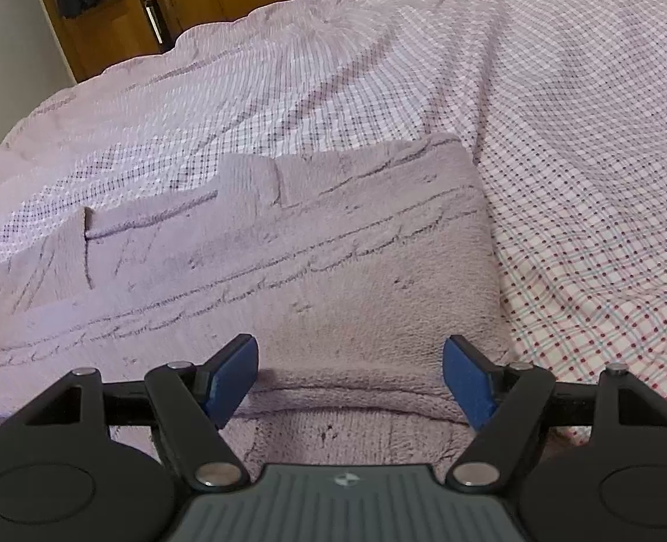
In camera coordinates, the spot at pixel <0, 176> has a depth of 66.7 cm.
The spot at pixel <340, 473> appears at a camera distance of 5.9 cm.
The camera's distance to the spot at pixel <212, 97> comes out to 55.6 cm.
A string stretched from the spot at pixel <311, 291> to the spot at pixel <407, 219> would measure 6.4 cm.
